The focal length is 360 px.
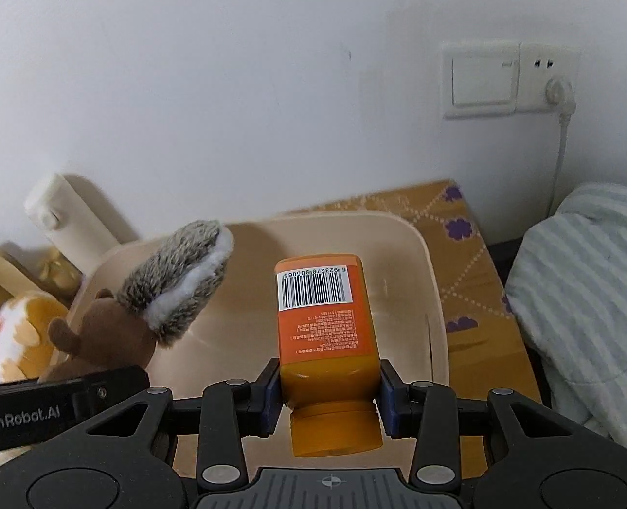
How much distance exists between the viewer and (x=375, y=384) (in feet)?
0.371

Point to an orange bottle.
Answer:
(324,324)

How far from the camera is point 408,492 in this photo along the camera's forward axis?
4.8cm

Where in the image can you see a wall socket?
(541, 80)

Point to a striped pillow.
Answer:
[624,309]

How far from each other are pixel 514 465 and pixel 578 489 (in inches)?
0.55

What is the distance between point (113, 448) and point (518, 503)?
76mm

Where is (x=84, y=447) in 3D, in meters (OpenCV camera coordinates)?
(-0.048, 0.038, 0.055)

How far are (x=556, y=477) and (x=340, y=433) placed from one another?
74 mm

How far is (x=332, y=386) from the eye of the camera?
111 mm

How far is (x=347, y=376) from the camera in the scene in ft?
0.363

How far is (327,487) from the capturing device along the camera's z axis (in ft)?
0.168

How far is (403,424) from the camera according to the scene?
0.300 feet

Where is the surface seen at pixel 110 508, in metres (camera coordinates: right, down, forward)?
(-0.034, 0.040, 0.041)

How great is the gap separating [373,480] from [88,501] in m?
0.050

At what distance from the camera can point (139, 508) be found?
4.2cm

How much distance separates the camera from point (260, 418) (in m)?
0.092
